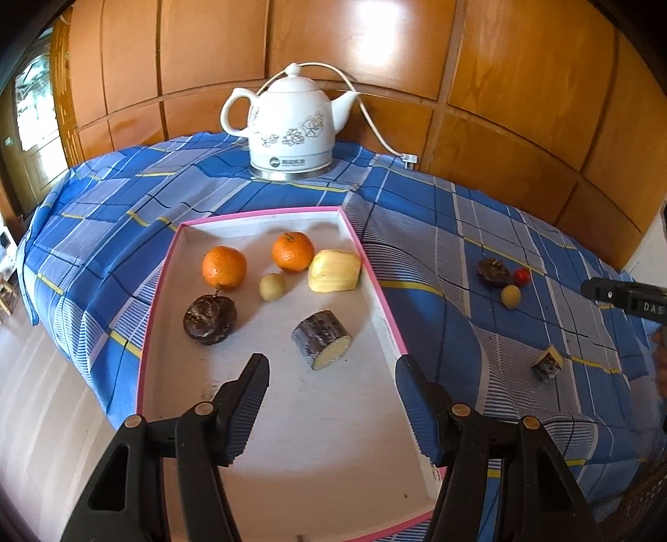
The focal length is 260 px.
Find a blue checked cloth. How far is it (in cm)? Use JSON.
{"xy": [455, 319], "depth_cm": 21.1}
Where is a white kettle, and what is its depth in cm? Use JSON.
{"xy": [292, 126], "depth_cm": 32.4}
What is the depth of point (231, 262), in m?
0.207
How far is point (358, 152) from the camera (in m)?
0.507
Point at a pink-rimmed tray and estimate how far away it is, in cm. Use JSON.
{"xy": [332, 463], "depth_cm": 14.2}
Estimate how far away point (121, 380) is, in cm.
16.2
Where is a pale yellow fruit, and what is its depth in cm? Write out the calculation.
Location: (272, 287)
Opposite edges: (260, 291), (285, 282)
Size in the image = sqrt((285 - 260)**2 + (291 - 282)**2) = 27 px
Physical size ~ 2.3 cm
Distance from the camera = focal length * physical size / size in the image = 260 * 2.3 / 27 = 22.1 cm
